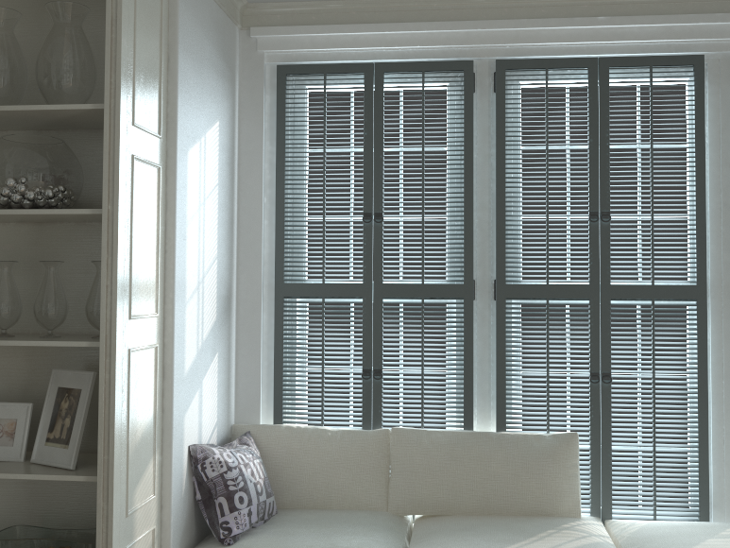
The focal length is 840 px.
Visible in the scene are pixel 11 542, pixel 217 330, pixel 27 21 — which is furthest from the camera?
pixel 217 330

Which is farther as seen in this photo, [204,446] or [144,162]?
[204,446]

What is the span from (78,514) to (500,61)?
95.4 inches

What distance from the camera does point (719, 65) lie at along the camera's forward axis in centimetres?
351

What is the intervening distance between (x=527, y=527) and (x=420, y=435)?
0.57 meters

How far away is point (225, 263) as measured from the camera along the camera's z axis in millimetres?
3521

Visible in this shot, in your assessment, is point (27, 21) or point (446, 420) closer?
point (27, 21)

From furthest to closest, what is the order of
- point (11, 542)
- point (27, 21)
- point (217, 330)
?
point (217, 330) → point (27, 21) → point (11, 542)

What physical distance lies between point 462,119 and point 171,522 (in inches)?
79.6

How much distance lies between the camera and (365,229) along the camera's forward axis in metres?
3.62

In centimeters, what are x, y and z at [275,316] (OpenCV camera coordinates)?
(-39, 19, 366)

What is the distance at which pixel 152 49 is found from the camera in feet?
9.15

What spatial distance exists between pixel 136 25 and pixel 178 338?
1.07m

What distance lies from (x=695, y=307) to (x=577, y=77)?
1.11 m

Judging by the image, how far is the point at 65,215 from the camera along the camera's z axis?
267 cm

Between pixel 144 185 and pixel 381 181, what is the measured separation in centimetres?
119

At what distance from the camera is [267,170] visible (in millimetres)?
3732

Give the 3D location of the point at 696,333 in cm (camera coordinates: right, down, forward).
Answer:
(137, 24, 346)

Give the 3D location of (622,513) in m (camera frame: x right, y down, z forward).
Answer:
(1.07, 0.99, 3.48)

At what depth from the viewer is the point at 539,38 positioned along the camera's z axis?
11.7 ft

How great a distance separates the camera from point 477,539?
10.1 feet

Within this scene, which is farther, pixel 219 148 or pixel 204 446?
pixel 219 148

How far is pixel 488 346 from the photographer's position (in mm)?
3604
